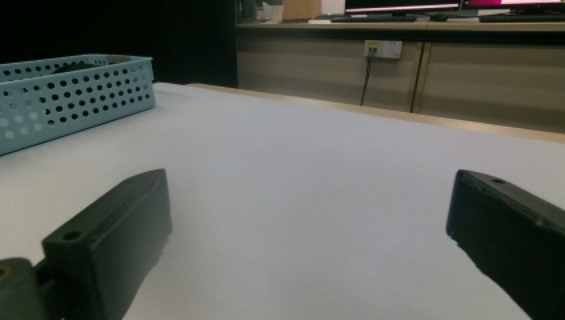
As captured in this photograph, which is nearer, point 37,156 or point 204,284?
point 204,284

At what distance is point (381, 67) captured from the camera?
1.418 meters

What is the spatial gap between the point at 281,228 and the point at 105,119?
0.364 m

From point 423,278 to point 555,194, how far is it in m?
0.175

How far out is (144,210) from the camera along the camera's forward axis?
72mm

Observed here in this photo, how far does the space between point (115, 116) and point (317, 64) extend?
4.199 ft

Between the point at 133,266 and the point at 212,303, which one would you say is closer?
the point at 133,266

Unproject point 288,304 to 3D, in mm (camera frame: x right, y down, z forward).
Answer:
(4, 85, 169)

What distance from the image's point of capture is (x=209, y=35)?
4.176 feet

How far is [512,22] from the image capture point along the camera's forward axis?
1107mm

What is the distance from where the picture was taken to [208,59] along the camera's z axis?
4.265ft

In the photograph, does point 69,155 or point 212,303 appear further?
point 69,155

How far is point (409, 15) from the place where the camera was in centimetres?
151.9

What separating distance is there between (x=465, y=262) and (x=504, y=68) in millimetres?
1364

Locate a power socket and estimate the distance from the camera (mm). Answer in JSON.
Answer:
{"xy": [381, 47], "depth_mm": 1365}

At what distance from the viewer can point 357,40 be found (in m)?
1.416

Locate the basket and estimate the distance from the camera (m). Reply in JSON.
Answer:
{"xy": [65, 94], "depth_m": 0.386}

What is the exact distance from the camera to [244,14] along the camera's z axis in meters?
1.850

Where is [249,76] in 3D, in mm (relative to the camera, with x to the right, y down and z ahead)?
(-200, -514, 1797)
